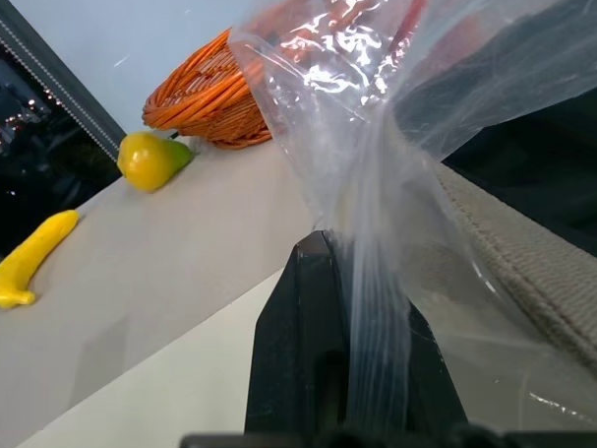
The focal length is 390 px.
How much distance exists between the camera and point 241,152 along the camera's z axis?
1.264 feet

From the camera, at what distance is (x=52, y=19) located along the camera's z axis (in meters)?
0.61

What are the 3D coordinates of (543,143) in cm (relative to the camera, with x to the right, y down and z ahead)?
(10.1, -3.3, 16.1)

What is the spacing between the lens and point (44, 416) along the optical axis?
0.24 metres

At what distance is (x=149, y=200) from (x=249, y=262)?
0.738 feet

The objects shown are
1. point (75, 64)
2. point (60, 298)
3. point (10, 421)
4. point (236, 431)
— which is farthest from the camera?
point (75, 64)

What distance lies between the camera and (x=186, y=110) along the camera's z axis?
0.32 meters

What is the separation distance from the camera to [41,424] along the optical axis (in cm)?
23.9

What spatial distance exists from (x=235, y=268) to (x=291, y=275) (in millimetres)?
183

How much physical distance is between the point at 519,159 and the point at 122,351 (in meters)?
0.25

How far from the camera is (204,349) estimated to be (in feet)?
0.69

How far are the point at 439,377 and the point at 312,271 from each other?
2.8cm

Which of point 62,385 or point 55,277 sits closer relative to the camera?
point 62,385

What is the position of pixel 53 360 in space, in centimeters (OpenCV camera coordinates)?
(-18.5, 10.3, 28.8)

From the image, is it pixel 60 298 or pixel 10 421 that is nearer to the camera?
pixel 10 421

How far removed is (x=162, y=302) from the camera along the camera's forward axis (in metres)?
0.27

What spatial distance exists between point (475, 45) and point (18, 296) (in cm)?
45.3

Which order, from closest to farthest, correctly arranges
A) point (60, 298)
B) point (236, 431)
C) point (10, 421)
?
point (236, 431) → point (10, 421) → point (60, 298)

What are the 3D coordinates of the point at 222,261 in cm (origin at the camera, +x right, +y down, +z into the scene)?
(-5.2, 2.5, 26.6)

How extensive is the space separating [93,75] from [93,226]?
0.35 m

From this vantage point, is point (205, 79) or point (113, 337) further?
point (205, 79)

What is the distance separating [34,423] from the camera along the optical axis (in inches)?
9.55

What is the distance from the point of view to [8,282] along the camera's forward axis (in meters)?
0.41
